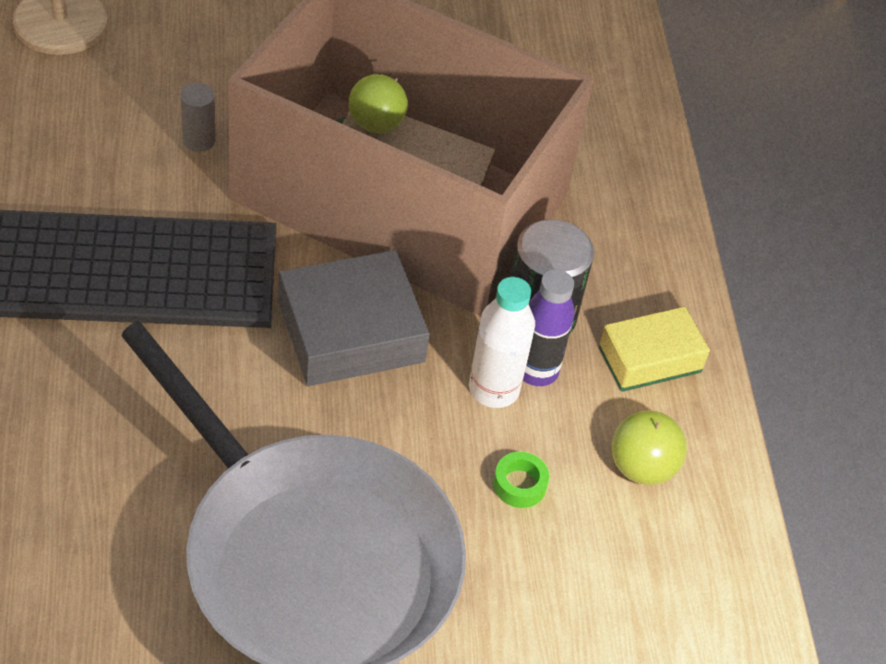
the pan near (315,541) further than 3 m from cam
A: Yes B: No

B: No

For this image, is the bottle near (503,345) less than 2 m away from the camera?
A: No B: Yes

B: Yes

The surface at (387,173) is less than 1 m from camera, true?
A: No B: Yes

A: No

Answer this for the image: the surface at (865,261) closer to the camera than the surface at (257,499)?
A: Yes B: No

B: No

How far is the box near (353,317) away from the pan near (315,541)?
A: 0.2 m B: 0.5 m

A: 0.2 m

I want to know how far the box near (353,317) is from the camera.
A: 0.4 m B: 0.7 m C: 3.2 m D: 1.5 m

D: 1.5 m

